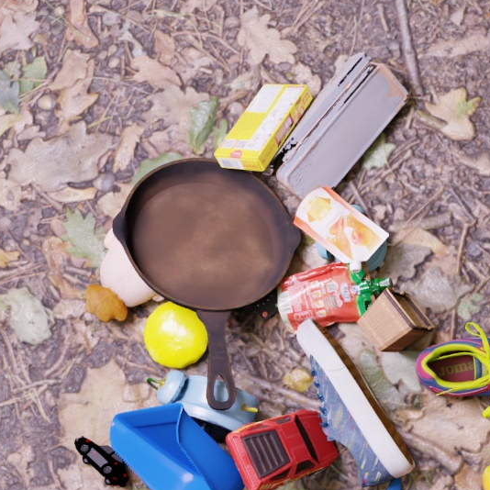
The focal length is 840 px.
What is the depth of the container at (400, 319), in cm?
107.9
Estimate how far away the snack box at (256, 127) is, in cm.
116.3
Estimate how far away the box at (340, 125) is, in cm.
116.9
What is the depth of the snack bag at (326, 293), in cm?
111.7
